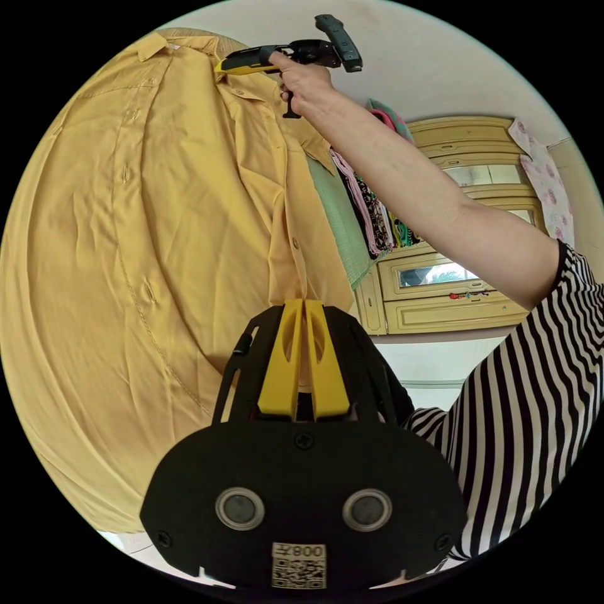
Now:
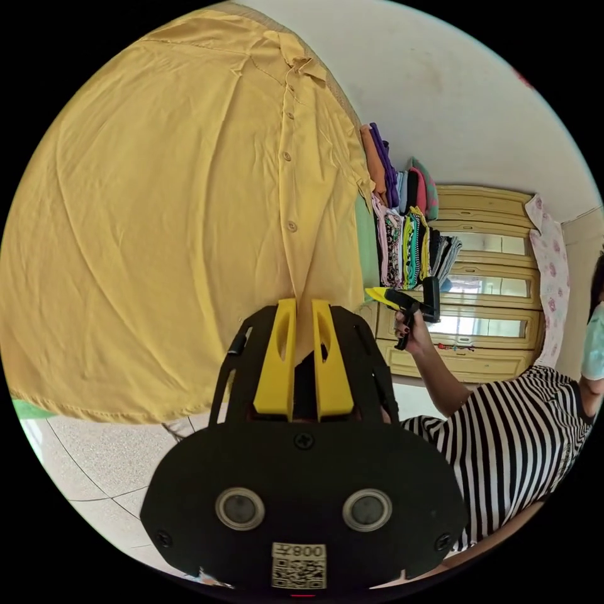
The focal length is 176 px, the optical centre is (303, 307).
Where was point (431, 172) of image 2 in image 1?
[397, 110]
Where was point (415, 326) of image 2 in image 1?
moved
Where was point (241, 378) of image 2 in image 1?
on the gripper
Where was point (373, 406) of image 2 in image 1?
on the gripper
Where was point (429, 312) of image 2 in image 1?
moved
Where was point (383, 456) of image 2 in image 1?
on the gripper
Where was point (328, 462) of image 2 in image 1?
on the gripper
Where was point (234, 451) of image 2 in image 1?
on the gripper
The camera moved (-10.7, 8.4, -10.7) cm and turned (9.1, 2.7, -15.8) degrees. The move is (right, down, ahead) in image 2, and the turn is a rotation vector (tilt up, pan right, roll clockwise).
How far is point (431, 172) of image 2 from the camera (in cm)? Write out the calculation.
Same point in image 1: (397, 110)
Lens distortion: too large to triangulate
Depth by eye ≈ 106.8 cm
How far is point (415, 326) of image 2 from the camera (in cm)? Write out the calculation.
Same point in image 1: it moved, so can't triangulate
Depth by eye ≈ 35.3 cm
